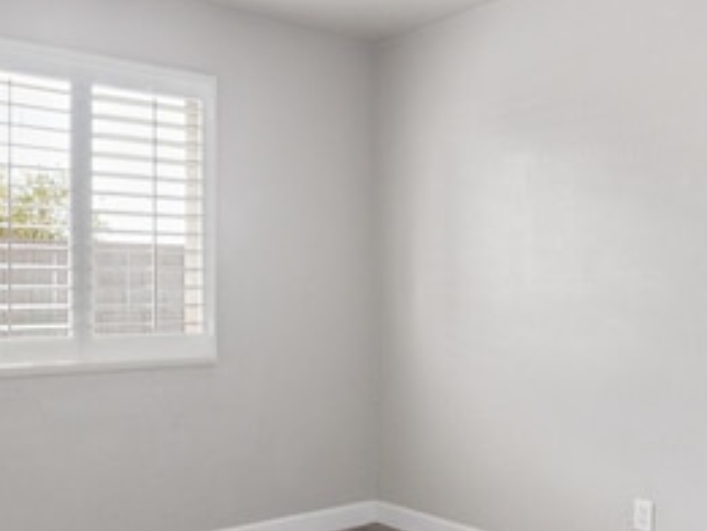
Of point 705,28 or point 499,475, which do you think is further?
point 499,475

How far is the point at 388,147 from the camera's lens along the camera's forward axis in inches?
175

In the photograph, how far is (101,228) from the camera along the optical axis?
347 cm

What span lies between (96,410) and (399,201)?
6.09 ft

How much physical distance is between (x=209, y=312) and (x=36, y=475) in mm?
1025

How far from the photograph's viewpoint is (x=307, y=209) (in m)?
4.22

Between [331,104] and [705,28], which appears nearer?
[705,28]

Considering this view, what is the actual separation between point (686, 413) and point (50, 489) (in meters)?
2.46

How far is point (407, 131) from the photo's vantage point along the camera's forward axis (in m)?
4.34

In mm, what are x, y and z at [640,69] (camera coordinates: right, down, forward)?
(1093, -753, 3366)

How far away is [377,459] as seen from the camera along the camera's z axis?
14.7 feet

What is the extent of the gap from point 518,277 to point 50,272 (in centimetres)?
200

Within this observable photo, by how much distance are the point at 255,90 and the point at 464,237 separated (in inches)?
47.5

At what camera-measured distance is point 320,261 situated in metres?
4.27

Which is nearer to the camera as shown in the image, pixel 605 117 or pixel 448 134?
pixel 605 117

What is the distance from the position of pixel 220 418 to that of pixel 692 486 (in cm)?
197

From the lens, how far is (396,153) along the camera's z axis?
440cm

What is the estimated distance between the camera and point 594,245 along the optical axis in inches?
138

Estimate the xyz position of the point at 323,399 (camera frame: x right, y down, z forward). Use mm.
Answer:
(-160, 679, 4258)

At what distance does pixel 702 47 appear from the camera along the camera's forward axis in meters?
3.18

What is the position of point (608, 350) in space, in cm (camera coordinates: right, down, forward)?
(100, 34, 344)
